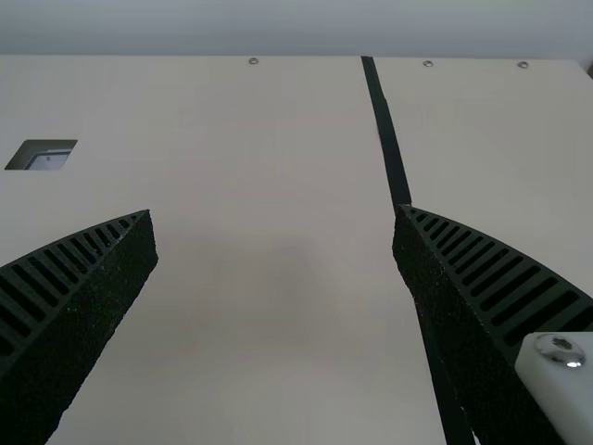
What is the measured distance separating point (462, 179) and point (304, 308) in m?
0.23

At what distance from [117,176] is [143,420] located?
24.7 centimetres

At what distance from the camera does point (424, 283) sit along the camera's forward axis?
3.89 inches

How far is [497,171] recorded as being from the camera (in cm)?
39.2

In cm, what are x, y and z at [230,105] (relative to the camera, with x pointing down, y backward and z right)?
(-15.0, -46.6, -8.6)

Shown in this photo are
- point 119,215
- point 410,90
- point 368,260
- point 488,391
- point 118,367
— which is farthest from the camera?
point 410,90

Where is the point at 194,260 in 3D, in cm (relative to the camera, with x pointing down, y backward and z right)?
(3.3, -32.0, -9.1)

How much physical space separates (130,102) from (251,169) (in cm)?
20.9

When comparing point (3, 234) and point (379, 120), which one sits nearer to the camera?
point (3, 234)

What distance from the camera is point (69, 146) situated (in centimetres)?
41.5

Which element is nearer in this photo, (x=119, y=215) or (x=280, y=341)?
(x=280, y=341)

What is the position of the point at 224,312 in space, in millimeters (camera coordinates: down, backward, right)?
(72, -290, -58)

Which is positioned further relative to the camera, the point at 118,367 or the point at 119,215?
the point at 119,215

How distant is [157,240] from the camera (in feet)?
1.09

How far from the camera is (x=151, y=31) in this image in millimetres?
565

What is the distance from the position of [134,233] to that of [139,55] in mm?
602

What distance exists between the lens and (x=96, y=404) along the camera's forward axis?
24.7 centimetres

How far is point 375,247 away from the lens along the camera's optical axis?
1.080 feet

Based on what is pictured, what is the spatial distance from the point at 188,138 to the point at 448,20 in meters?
0.44

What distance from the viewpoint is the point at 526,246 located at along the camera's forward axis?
331 mm

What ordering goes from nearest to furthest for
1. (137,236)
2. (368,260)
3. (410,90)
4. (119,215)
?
(137,236), (368,260), (119,215), (410,90)

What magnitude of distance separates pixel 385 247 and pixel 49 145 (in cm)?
39.3

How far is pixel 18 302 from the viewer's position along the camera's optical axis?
75 mm
